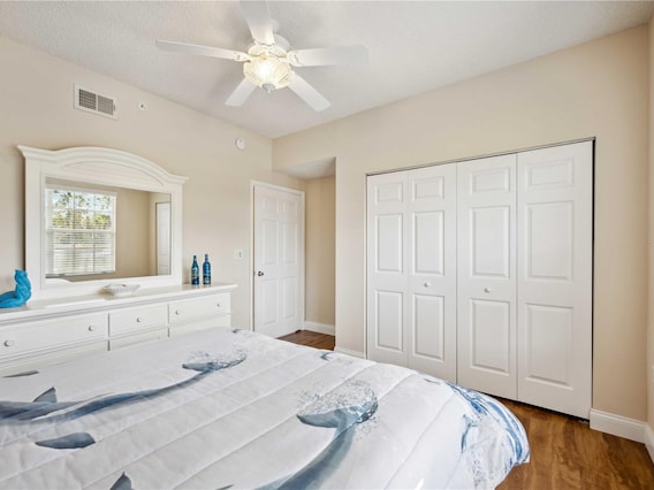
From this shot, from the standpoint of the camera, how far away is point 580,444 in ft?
6.48

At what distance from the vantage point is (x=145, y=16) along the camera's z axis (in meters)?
1.93

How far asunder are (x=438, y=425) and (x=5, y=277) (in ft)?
9.15

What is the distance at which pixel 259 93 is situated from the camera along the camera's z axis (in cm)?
289

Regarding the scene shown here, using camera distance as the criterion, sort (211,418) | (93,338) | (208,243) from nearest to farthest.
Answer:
(211,418), (93,338), (208,243)

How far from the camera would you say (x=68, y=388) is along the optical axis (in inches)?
44.9

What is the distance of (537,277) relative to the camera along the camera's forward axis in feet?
7.80

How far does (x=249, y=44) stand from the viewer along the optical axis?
85.1 inches

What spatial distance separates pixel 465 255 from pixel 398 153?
3.78 feet

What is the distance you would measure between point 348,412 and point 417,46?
7.70 feet

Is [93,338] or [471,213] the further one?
[471,213]

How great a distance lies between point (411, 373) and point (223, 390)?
0.79 metres

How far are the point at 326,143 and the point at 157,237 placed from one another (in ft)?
6.63

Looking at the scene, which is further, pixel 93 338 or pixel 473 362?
pixel 473 362

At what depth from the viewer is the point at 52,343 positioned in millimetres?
1946

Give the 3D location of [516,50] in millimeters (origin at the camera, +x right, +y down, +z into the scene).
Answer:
(1359, -1401, 2263)

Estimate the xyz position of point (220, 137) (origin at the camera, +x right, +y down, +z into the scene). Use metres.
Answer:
(-1.18, -1.20, 3.48)

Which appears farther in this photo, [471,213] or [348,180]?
[348,180]

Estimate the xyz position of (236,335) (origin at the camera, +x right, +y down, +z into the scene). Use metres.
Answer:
(-0.53, 0.53, 1.85)

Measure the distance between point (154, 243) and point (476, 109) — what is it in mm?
3054

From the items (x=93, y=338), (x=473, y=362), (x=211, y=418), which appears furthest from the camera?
(x=473, y=362)

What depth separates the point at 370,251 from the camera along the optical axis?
3.24 metres

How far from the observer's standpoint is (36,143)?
2253 mm
